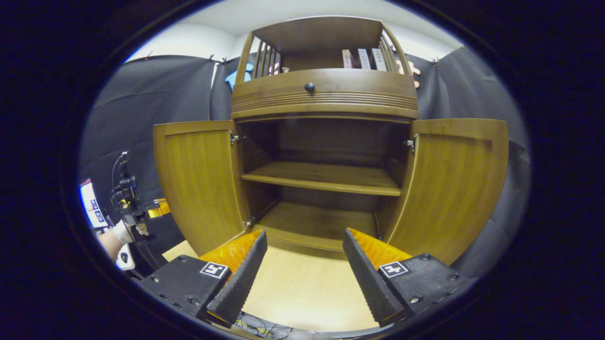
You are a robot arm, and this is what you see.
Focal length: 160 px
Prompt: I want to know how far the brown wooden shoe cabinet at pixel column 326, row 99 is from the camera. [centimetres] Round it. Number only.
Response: 33

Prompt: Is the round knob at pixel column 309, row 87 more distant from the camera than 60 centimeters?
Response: No

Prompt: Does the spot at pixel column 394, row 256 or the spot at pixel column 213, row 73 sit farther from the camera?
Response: spot at pixel column 213, row 73

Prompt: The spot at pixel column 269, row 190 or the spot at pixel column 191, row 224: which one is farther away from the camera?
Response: spot at pixel column 269, row 190

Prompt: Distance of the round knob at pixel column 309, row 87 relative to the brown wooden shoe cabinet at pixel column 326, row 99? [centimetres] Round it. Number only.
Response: 6

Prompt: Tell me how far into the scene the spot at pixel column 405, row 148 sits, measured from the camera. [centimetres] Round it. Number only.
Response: 35

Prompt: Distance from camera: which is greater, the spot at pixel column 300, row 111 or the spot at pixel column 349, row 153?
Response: spot at pixel column 349, row 153

